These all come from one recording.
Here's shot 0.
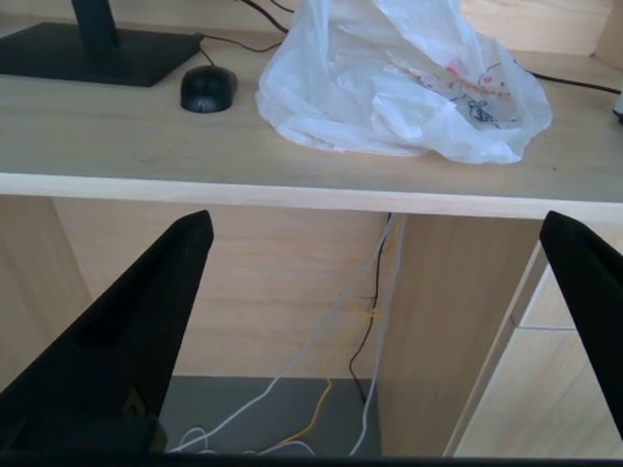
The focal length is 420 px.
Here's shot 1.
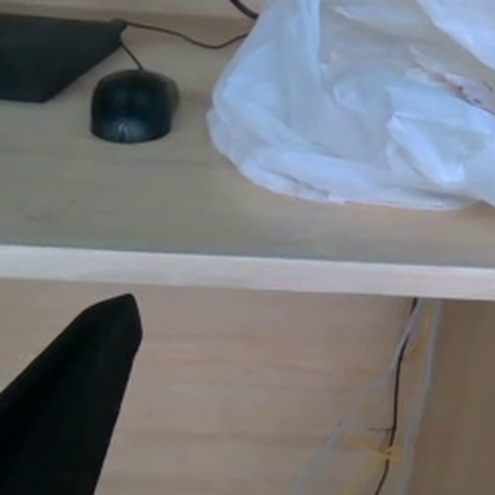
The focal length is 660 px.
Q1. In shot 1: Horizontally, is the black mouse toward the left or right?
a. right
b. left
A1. b

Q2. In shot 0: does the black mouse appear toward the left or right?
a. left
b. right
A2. a

